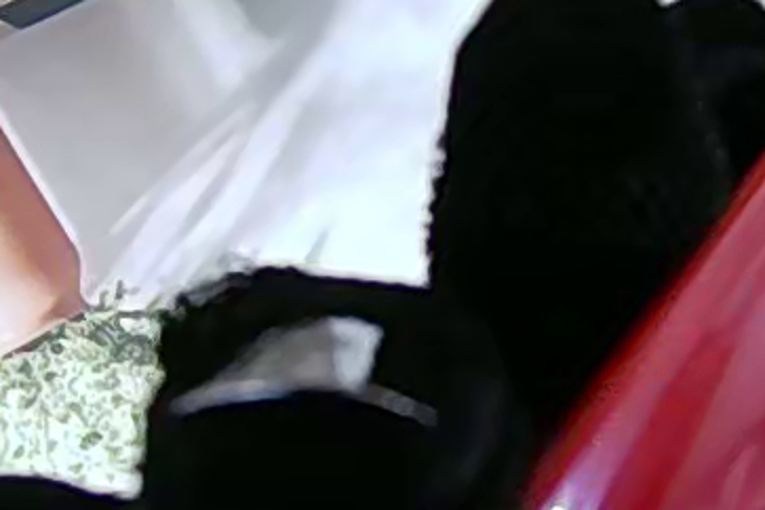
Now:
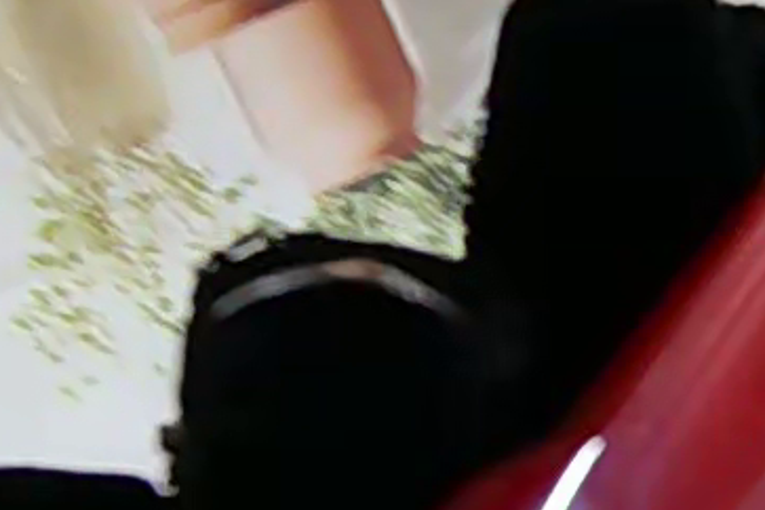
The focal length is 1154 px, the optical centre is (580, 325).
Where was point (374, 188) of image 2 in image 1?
[47, 347]
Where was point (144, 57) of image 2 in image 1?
out of view
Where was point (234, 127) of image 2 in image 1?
out of view
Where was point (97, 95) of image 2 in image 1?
out of view
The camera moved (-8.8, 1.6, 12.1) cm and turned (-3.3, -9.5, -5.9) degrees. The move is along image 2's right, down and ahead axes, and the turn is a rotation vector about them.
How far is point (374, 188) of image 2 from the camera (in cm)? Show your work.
Same point in image 1: (47, 347)
Lens distortion: small
With the camera's turn undone = (47, 347) rotated by (3.3, 9.5, 5.9) degrees = (267, 239)
Parallax in x = 267 - 374 = -107 px
Pixels from centre = 267 - 580 = -313 px
Depth = (focal length * move right - pixels from centre * move ahead) / parallax = (1154 * (-8.8) - (-313) * 12.1) / (-107) = (-10155.2 - (-3787.3)) / (-107) = -6367.9 / (-107) = 59.5 cm
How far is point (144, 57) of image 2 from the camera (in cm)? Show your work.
Same point in image 1: out of view, so can't triangulate
Estimated depth ≈ 56.2 cm
